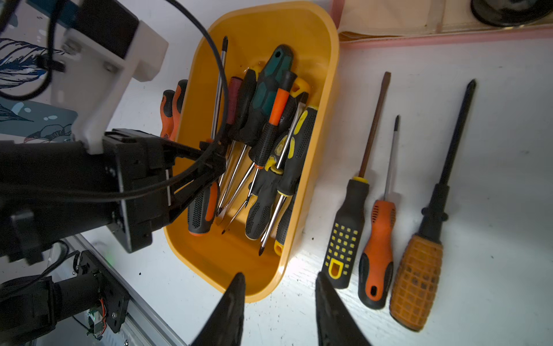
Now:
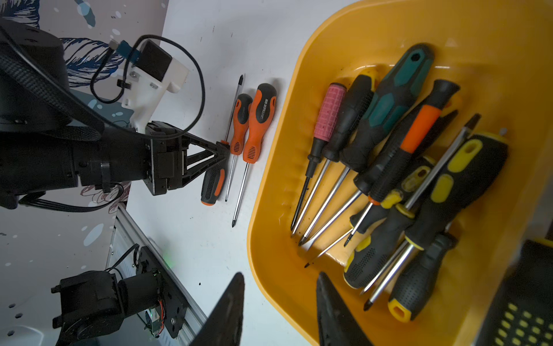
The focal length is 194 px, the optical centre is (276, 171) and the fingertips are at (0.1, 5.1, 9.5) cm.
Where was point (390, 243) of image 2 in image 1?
[268, 196]
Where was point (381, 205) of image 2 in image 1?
[264, 169]
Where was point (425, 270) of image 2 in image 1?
[290, 211]
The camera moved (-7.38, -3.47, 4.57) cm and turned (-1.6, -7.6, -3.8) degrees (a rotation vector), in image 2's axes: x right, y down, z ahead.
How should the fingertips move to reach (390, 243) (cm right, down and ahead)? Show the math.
Same point in image 1: (268, 196)
Lens distortion: small
Corrected for the turn = (268, 196) rotated by (1.6, 7.6, 3.8) degrees = (292, 191)
Parallax in x = 292 − 390 = -98 px
Pixels from centre = 292 − 276 = 16 px
Depth = (focal length × move right − pixels from centre × move ahead) ÷ parallax = (194 × (-7.38) − 16 × 4.57) ÷ (-98) = (-1431.72 − 73.12) ÷ (-98) = -1504.84 ÷ (-98) = 15.4 cm
Right of the camera ≈ 9.1 cm
Down from the camera ≈ 5.3 cm
From the fingertips = (right, down, depth) − fingertips = (9.1, 5.3, 15.4) − (0.1, 5.1, 9.5) = (9.0, 0.2, 5.9) cm
Would the fingertips close on that exact spot? no
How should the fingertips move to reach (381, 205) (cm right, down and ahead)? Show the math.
Same point in image 1: (264, 169)
Lens distortion: small
Corrected for the turn = (264, 169) rotated by (1.6, 7.6, 3.8) degrees = (290, 164)
Parallax in x = 290 − 381 = -91 px
Pixels from centre = 290 − 276 = 14 px
Depth = (focal length × move right − pixels from centre × move ahead) ÷ parallax = (194 × (-7.38) − 14 × 4.57) ÷ (-91) = (-1431.72 − 63.98) ÷ (-91) = -1495.7 ÷ (-91) = 16.4 cm
Right of the camera ≈ 8.8 cm
Down from the camera ≈ 2.6 cm
From the fingertips = (right, down, depth) − fingertips = (8.8, 2.6, 16.4) − (0.1, 5.1, 9.5) = (8.7, -2.5, 6.9) cm
Would the fingertips close on that exact spot? no
